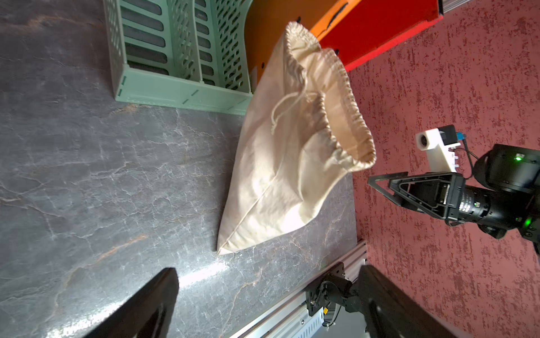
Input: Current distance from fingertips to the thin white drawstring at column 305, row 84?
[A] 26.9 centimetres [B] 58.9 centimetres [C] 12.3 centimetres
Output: [C] 12.3 centimetres
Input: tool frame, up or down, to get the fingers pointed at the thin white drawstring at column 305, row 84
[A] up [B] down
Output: [A] up
